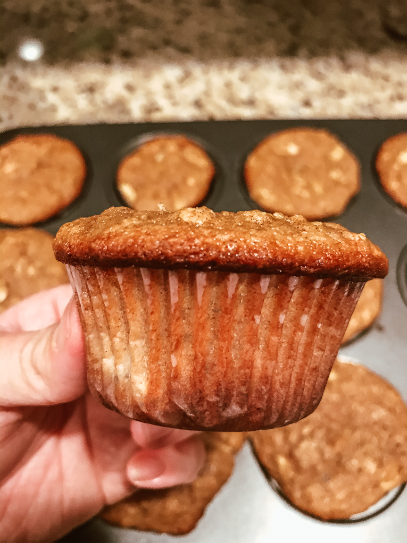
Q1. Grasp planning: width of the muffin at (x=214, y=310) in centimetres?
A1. 6.2

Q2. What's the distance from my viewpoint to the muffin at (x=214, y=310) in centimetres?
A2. 11.5

